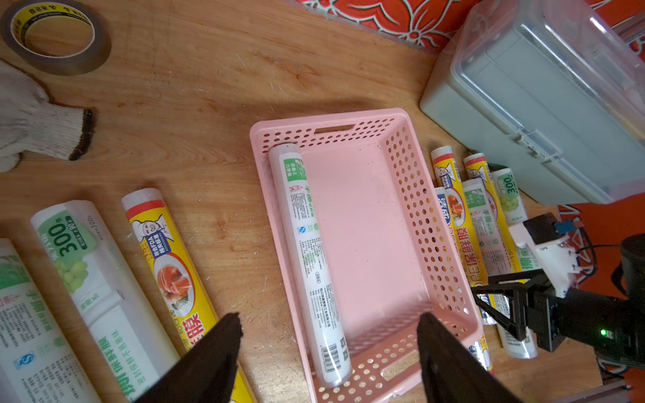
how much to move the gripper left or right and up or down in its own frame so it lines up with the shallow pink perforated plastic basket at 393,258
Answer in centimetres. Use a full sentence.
The sideways and vertical offset from the gripper's axis to the shallow pink perforated plastic basket at 393,258 is 11.8 centimetres right and 17.9 centimetres down.
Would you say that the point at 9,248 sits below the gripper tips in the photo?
No.
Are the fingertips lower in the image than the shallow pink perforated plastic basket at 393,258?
Yes.
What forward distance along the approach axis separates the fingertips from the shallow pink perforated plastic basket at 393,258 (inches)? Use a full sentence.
The forward offset of the shallow pink perforated plastic basket at 393,258 from the gripper's fingertips along the approach axis is 9.5 inches.
